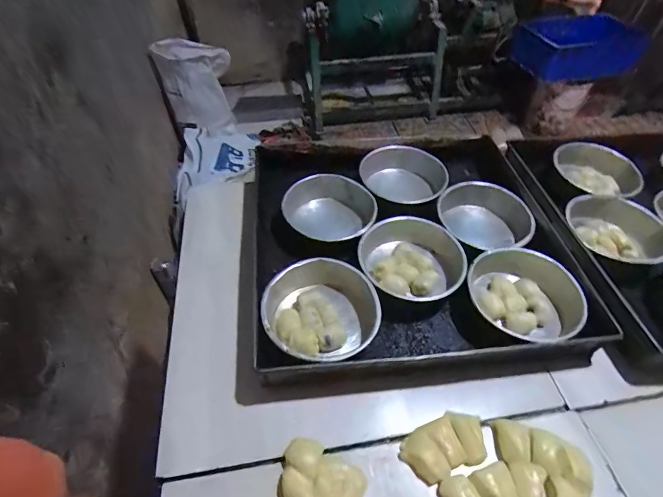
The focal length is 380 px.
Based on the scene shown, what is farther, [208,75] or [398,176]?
[208,75]

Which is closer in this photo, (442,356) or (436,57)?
(442,356)

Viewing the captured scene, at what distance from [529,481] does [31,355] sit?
855 millimetres

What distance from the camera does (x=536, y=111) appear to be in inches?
96.90

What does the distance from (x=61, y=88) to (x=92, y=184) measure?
1.159 feet

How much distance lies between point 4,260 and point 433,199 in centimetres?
78.7

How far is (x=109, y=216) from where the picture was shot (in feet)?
4.373

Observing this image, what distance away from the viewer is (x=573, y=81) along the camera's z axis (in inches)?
89.74

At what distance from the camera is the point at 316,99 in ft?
8.737

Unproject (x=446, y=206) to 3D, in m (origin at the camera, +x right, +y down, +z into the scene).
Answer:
(0.205, -0.076, 0.682)

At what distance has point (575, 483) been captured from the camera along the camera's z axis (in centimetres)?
40.7

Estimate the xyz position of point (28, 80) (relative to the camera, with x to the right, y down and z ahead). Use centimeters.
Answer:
(-72.3, -40.0, 91.0)

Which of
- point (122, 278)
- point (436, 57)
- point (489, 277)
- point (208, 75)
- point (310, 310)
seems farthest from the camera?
point (436, 57)

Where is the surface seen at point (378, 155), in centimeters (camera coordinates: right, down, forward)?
(9.1, -18.1, 74.3)

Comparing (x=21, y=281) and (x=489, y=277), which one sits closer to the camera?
(x=489, y=277)

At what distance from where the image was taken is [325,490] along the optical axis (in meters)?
0.397

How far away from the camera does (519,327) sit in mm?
530

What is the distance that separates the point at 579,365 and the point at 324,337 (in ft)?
1.132

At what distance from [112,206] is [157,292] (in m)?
0.348

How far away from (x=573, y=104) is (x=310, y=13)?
1709mm

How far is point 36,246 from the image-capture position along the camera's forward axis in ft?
2.584

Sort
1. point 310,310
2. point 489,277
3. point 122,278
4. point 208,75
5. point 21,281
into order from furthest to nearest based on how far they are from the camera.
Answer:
point 208,75
point 122,278
point 21,281
point 489,277
point 310,310

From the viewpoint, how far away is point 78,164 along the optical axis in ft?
3.979
